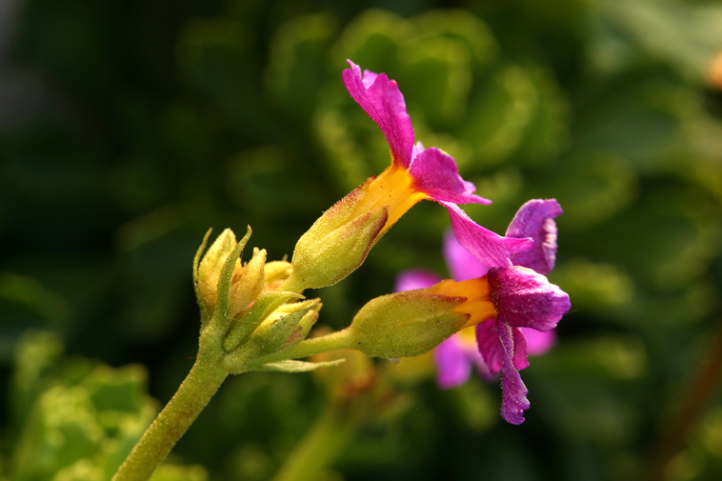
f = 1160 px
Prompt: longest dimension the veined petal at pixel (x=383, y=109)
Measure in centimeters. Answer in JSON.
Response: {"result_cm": 1}

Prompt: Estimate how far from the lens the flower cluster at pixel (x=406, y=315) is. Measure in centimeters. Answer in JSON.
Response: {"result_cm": 10}

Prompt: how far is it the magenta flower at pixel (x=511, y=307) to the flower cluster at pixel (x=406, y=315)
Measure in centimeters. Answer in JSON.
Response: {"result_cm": 1}

